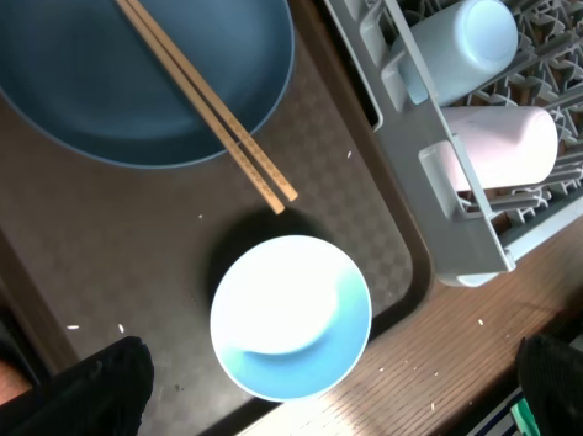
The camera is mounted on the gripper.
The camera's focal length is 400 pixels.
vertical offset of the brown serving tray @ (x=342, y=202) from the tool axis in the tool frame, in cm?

7.6 cm down

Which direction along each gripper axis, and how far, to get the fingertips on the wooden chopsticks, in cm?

8.7 cm to the left, then 1.5 cm up, then 21.3 cm forward

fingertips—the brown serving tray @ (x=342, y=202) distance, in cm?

27.0 cm

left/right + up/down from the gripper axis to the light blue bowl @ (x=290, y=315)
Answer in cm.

3.4 cm to the left, then 15.2 cm down

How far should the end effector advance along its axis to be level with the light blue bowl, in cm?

19.5 cm

